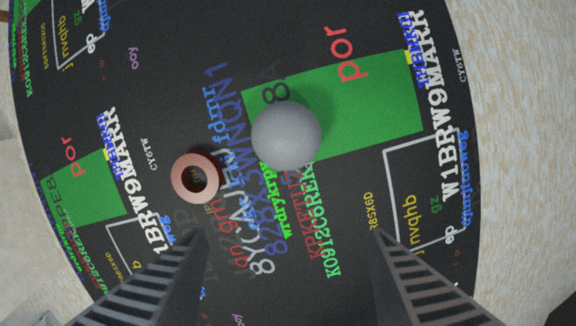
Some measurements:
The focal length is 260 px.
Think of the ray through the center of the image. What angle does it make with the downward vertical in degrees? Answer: 13 deg.
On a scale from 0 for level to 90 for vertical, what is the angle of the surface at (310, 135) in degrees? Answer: 40 deg.
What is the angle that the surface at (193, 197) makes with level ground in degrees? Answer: 0 deg.
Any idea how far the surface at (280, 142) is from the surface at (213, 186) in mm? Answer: 105 millimeters.
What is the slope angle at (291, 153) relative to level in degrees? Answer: 22 deg.
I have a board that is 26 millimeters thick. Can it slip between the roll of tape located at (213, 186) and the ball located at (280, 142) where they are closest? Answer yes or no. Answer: Yes.
